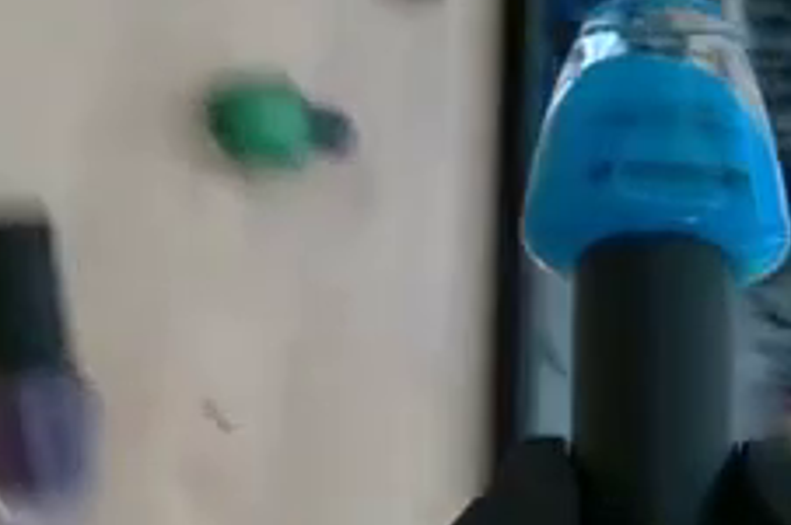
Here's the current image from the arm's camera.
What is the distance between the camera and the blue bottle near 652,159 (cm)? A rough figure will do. That's 11 centimeters.
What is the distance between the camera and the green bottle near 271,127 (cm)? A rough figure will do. I'd estimate 31 centimeters.
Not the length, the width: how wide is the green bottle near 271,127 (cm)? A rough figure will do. I'd say 3 centimeters.
